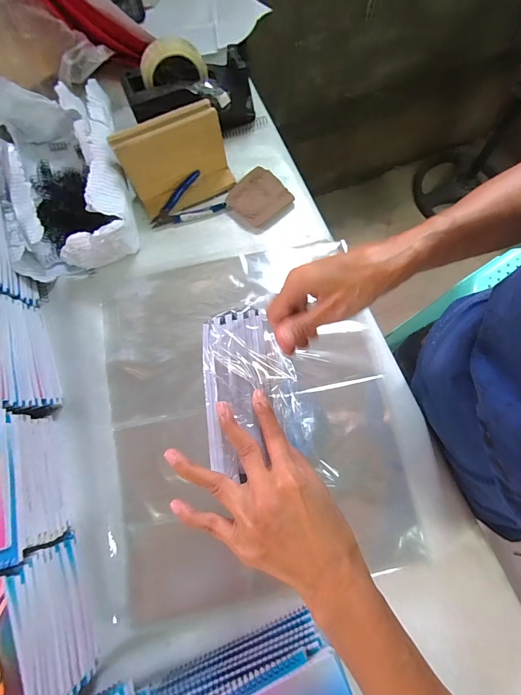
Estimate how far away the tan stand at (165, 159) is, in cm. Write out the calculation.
Edge pixels: (127, 178), (224, 141)
Real span ≈ 16.5 cm
Apparent span = √((224 − 127)² + (178 − 141)²) = 104 px
Focal length ≈ 340 px
Depth = focal length × real span ÷ apparent span = 340 × 16.5 ÷ 104 = 53.9 cm
